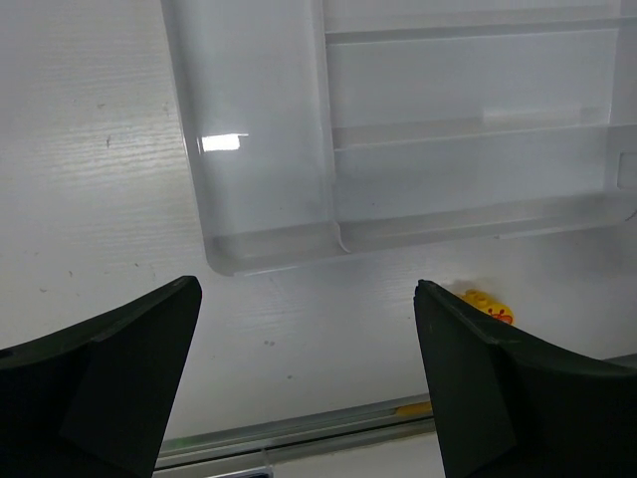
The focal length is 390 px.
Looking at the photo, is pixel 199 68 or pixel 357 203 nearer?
pixel 199 68

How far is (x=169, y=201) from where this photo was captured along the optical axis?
0.309m

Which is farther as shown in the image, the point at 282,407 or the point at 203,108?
the point at 282,407

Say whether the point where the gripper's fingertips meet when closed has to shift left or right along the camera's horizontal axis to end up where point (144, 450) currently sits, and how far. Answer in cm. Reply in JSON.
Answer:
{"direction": "left", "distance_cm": 4.1}

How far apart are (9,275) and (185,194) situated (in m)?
0.152

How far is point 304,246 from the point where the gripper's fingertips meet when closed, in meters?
0.183

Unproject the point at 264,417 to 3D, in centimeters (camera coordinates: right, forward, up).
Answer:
(-5.2, 37.1, -16.7)

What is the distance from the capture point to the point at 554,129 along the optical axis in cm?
33.9

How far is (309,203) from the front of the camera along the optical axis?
0.324m

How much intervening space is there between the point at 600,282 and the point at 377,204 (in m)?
0.252

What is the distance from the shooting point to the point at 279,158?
12.28 inches

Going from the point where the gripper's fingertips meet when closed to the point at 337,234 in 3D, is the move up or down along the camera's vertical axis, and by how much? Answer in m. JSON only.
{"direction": "up", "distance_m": 0.023}

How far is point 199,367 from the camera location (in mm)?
348

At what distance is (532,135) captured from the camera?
338 mm

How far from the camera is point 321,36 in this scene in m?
0.291

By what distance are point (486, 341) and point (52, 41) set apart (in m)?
0.333

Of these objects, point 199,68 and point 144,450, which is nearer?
point 144,450

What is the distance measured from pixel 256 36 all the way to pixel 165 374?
25.6 centimetres

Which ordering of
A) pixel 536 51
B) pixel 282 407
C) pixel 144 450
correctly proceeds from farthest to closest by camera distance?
pixel 282 407
pixel 536 51
pixel 144 450

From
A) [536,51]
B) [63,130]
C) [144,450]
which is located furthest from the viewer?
[536,51]

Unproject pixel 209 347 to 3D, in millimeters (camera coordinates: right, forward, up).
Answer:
(-96, 344, -92)

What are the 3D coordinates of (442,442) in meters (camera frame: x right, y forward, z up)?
(0.036, 0.114, -0.059)

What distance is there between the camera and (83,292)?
0.316 metres

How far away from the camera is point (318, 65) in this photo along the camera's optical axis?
0.296m

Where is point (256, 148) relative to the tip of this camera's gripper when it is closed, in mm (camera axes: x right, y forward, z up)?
(-43, 158, 90)

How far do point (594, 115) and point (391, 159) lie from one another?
18.9 cm

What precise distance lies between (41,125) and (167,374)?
259mm
